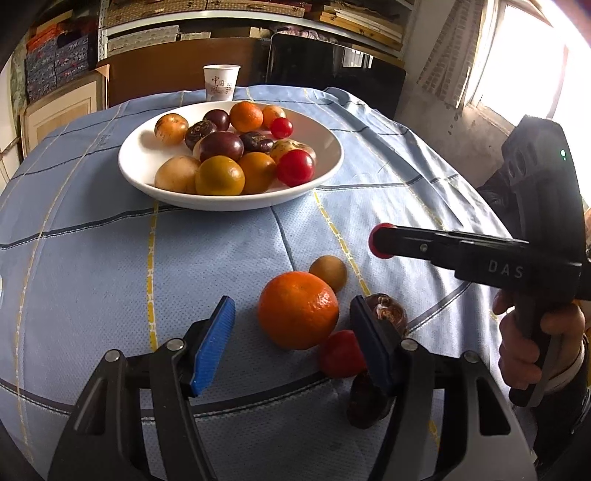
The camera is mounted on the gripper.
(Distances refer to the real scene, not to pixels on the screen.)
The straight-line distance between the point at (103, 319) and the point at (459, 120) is one hundred seventy centimetres.
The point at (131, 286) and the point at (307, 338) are thirteen centimetres apart.
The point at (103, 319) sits eleven centimetres from the camera.
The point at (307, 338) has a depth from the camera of eleven centimetres.
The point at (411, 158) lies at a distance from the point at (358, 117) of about eighteen centimetres.
